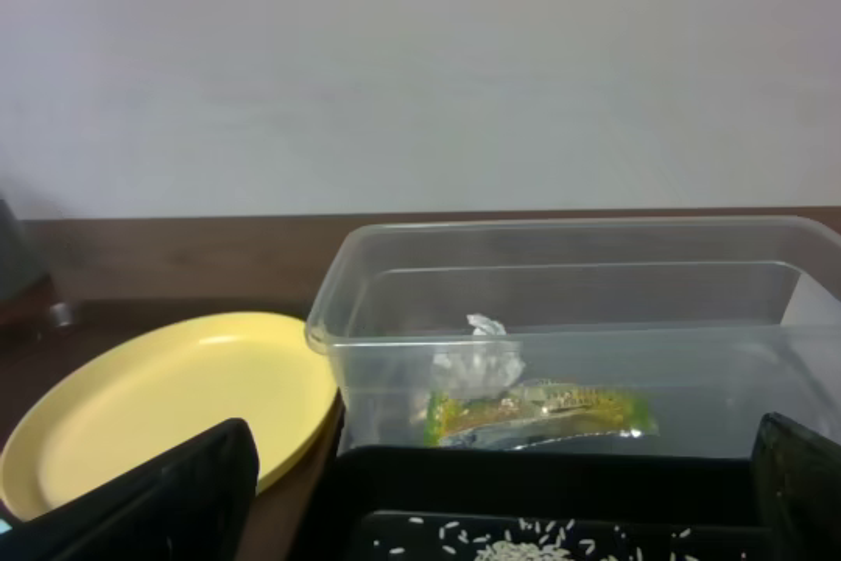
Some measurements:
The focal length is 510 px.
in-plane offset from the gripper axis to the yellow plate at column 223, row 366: left by 20.0 cm / down by 14.1 cm
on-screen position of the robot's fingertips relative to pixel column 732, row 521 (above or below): above
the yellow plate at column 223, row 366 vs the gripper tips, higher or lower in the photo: higher
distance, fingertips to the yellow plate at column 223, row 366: 33.9 cm
